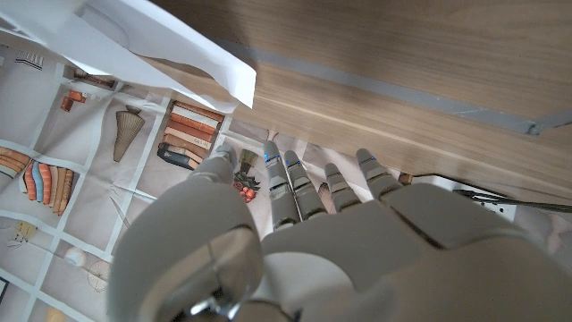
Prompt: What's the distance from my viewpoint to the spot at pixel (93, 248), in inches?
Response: Approximately 19 in.

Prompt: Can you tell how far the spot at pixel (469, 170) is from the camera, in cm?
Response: Approximately 29 cm.

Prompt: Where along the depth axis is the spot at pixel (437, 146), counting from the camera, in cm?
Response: Approximately 25 cm.

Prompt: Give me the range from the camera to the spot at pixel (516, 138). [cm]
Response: Approximately 18 cm.

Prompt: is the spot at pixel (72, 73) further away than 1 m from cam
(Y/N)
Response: N.

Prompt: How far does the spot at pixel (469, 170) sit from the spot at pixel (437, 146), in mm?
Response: Approximately 92 mm.

